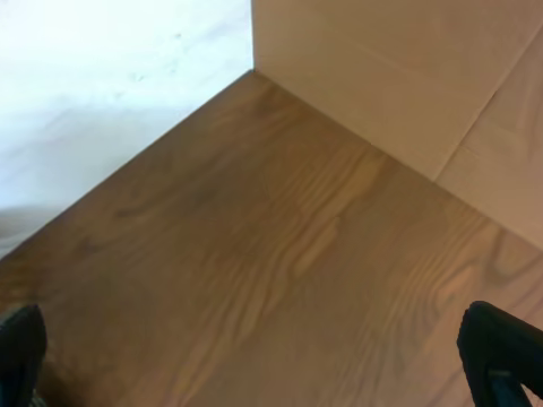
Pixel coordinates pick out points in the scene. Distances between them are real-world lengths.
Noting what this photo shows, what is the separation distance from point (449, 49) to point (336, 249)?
0.987ft

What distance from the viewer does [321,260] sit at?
0.547 meters

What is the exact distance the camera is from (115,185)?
0.611 m

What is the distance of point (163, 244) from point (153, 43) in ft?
0.981

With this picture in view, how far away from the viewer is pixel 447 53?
0.451 metres

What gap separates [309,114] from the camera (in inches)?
26.97

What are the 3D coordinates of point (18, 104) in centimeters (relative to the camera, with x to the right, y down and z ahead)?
(-30.7, -12.0, 43.1)

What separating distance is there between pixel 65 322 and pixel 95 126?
0.286 m

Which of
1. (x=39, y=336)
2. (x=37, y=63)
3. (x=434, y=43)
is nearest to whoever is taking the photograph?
(x=39, y=336)

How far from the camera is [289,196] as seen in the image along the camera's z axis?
0.600 meters

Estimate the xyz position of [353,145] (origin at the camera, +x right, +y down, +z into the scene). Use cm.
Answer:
(14.4, -10.2, 65.1)

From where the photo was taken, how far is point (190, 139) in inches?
25.93

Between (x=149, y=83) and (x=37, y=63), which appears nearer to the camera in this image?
(x=37, y=63)

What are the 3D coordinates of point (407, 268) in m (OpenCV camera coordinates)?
(0.198, 0.095, 0.541)

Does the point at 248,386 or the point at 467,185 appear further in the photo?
the point at 467,185

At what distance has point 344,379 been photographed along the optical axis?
0.469m

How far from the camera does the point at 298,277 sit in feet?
1.752

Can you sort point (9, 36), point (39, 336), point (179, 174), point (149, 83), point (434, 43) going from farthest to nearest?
point (179, 174) → point (149, 83) → point (434, 43) → point (9, 36) → point (39, 336)

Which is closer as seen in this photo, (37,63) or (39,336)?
(39,336)

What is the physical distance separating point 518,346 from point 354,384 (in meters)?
0.437

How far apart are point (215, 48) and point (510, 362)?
64.7 cm

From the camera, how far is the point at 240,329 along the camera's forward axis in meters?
0.498

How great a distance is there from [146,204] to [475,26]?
50.8 cm
